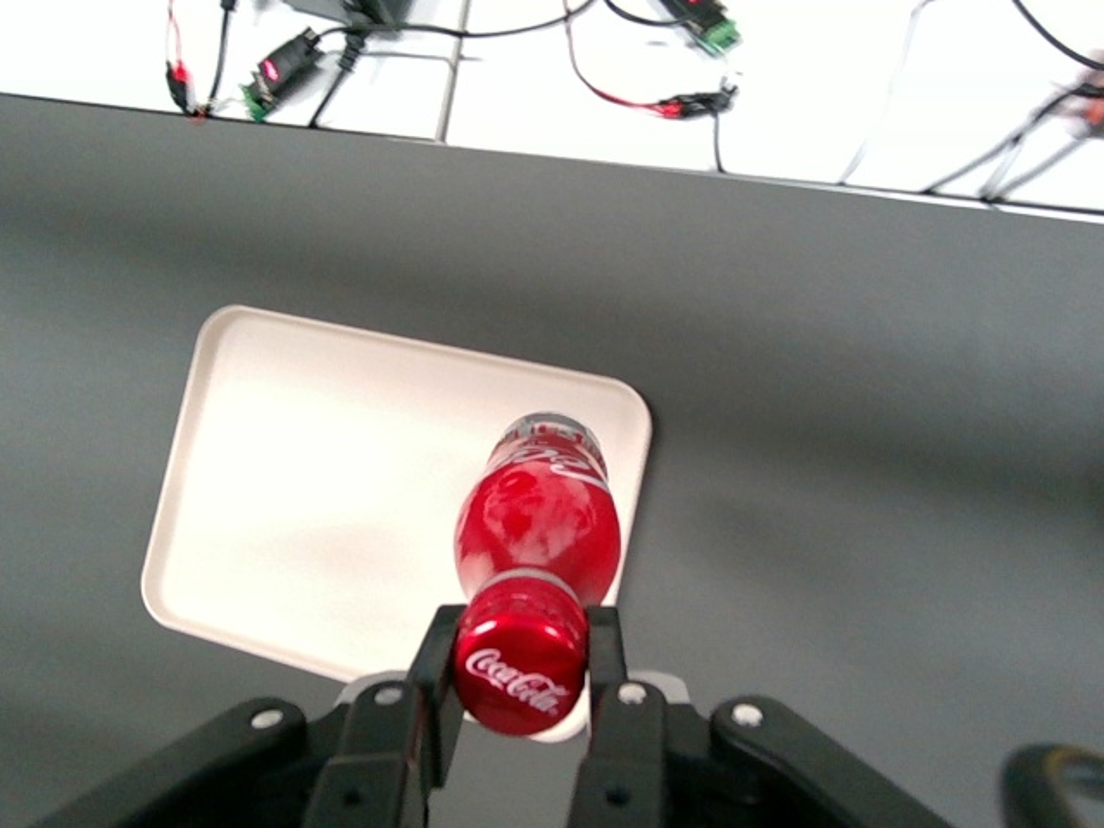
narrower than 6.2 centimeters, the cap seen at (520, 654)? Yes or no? Yes
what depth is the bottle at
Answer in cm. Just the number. 17.8
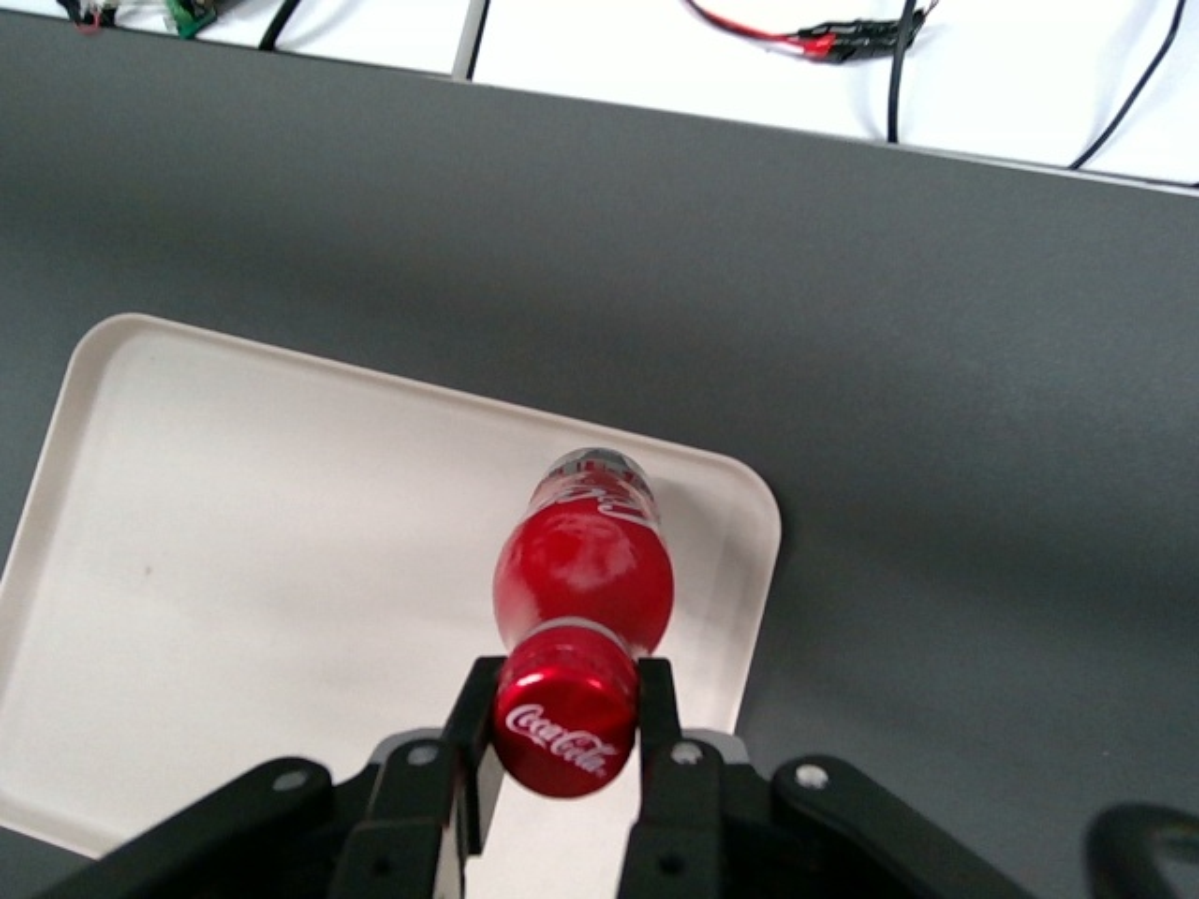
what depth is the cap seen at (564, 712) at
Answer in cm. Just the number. 12.7
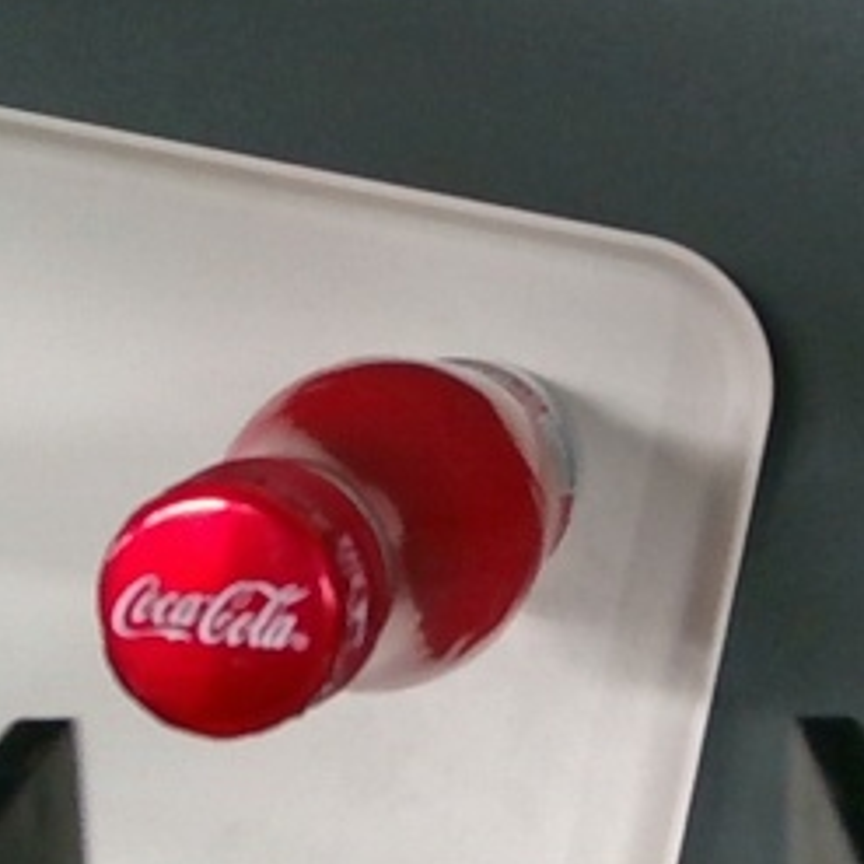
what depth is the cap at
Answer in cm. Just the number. 14.6
